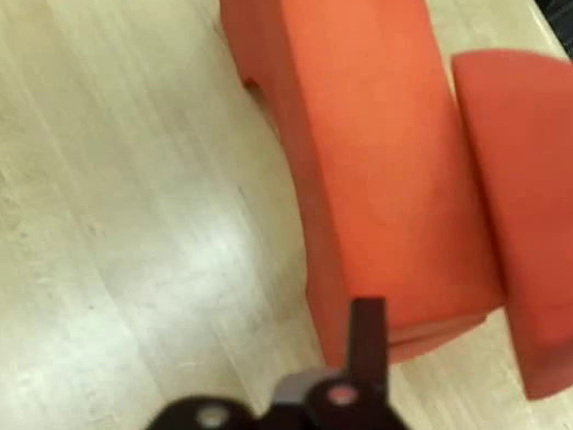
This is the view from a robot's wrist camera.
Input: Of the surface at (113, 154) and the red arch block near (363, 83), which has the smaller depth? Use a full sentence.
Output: For the surface at (113, 154) versus the red arch block near (363, 83), closer to the camera is the red arch block near (363, 83).
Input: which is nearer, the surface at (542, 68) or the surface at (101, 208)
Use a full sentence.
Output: Comparing the surface at (542, 68) and the surface at (101, 208), the smaller distance from the camera belongs to the surface at (542, 68).
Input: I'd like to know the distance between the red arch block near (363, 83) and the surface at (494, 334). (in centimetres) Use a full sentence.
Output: The vector from the red arch block near (363, 83) to the surface at (494, 334) has a length of 14.3 centimetres.
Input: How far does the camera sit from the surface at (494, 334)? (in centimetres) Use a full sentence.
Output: Along the camera's viewing axis, the surface at (494, 334) is 30.1 centimetres out.
